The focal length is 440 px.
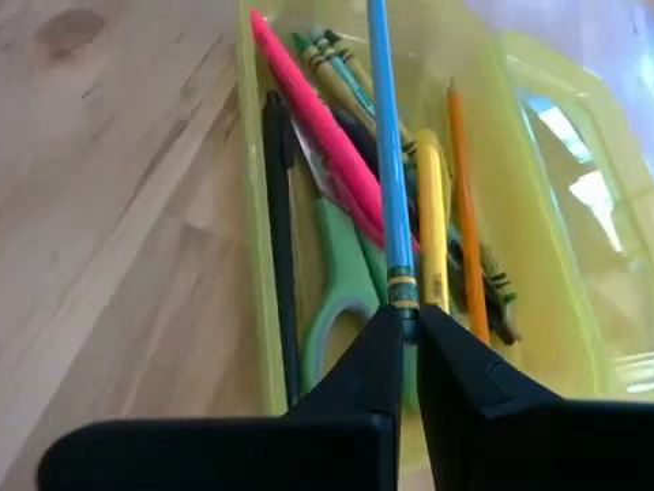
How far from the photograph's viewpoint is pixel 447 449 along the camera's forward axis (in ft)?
0.234

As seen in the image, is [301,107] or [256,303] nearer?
[256,303]

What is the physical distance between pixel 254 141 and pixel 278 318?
3.23 inches

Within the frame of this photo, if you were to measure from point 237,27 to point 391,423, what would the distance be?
0.722ft

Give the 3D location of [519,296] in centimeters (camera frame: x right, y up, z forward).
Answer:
(9.5, -2.5, 21.1)

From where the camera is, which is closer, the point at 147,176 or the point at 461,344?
the point at 461,344

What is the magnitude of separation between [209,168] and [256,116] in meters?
0.036

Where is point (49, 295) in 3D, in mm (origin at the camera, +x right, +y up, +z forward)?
(-95, -17, 159)

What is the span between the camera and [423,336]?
87 mm

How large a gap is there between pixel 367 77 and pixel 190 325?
0.151 meters

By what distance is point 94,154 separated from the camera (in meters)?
0.177

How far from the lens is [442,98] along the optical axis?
0.834 ft

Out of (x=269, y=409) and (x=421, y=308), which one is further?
(x=269, y=409)

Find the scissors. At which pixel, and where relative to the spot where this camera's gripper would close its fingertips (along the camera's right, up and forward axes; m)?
(334, 293), offset (-0.016, 0.000, 0.070)

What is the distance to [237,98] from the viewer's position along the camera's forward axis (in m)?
0.209

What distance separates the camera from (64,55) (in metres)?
0.187

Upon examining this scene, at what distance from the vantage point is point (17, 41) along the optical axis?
18.2 cm

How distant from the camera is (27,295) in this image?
157 millimetres
